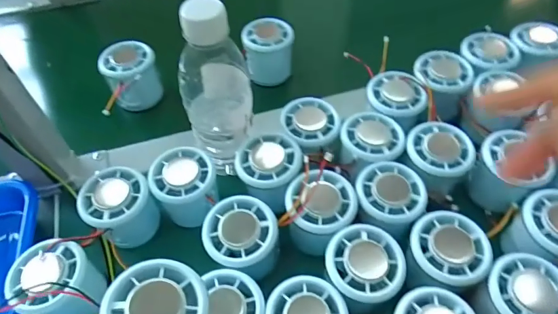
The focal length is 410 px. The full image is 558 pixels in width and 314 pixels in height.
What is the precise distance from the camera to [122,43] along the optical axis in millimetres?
452

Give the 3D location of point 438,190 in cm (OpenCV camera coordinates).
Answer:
(14.7, 3.1, 37.6)

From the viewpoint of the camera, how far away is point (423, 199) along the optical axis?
33.4 centimetres

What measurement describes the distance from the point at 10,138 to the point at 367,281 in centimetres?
30.0

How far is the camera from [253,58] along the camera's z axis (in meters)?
0.477

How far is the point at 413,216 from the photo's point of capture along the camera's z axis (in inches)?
12.82

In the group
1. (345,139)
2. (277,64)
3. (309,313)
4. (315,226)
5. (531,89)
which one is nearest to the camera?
(531,89)

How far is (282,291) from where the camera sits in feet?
0.957

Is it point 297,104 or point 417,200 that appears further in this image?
point 297,104

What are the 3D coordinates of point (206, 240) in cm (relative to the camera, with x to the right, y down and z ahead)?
(-5.6, 6.4, 31.3)

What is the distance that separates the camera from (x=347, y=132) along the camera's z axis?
37.3 centimetres

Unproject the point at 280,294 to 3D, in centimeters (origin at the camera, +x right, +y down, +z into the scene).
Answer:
(0.1, 9.8, 29.0)

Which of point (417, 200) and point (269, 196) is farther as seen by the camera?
point (269, 196)

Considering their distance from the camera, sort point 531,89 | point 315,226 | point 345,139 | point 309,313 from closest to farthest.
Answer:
point 531,89 → point 309,313 → point 315,226 → point 345,139

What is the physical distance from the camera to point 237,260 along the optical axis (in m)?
0.304

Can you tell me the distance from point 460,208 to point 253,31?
290mm

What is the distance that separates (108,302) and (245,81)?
212mm

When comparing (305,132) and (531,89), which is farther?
(305,132)

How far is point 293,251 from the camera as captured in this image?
14.48 inches

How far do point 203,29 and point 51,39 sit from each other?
2.574 feet

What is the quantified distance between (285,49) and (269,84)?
0.047 m

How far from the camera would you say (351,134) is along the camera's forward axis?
1.218 ft

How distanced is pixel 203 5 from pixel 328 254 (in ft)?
0.659
